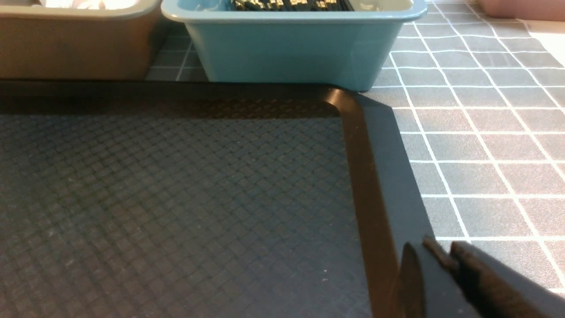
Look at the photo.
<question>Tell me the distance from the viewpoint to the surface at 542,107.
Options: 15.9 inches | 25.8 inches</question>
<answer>15.9 inches</answer>
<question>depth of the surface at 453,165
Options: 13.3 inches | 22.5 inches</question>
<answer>13.3 inches</answer>
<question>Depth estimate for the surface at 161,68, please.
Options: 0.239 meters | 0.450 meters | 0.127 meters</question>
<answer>0.450 meters</answer>
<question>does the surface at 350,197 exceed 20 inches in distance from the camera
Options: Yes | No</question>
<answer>No</answer>
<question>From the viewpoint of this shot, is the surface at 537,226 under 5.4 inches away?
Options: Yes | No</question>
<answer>No</answer>
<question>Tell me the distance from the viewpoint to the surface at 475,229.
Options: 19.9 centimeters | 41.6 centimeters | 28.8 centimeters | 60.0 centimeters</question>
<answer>28.8 centimeters</answer>
